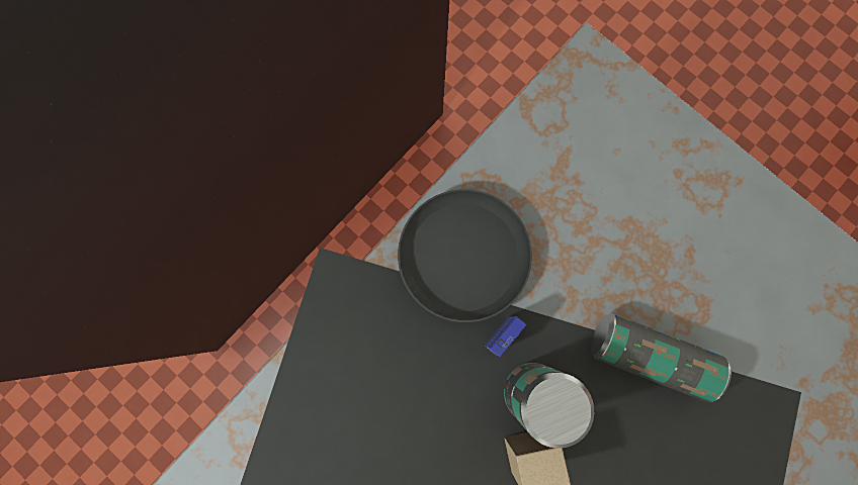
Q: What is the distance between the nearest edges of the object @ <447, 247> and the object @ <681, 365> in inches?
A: 3.7
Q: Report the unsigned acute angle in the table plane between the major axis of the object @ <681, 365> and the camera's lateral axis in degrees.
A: 21
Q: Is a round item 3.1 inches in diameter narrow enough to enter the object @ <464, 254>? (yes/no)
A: yes
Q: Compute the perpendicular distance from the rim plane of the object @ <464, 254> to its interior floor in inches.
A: 0.9
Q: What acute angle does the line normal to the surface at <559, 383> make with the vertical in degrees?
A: 1
